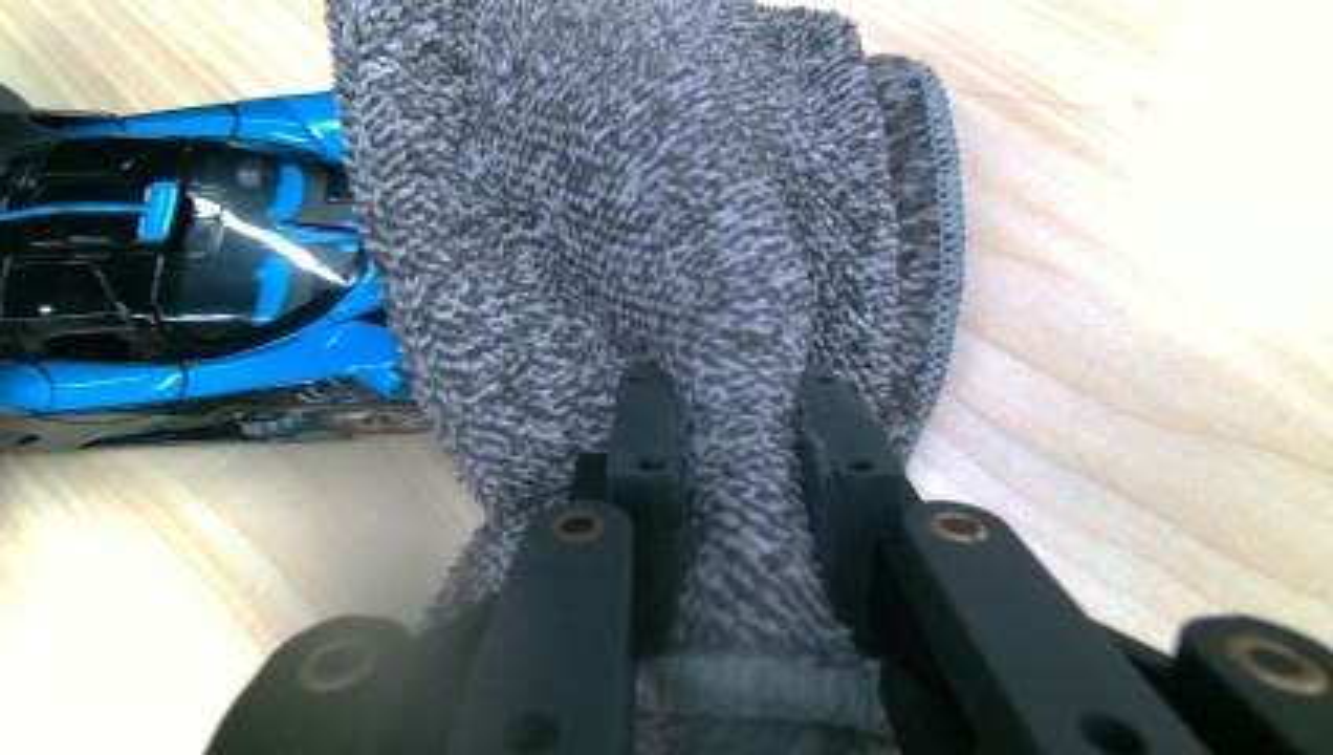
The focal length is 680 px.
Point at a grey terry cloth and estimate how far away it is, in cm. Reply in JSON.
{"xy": [655, 180], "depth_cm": 9.5}
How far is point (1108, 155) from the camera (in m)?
0.145
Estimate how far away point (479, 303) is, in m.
0.092
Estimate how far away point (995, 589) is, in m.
0.061
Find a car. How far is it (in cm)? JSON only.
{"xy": [196, 322], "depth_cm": 11.5}
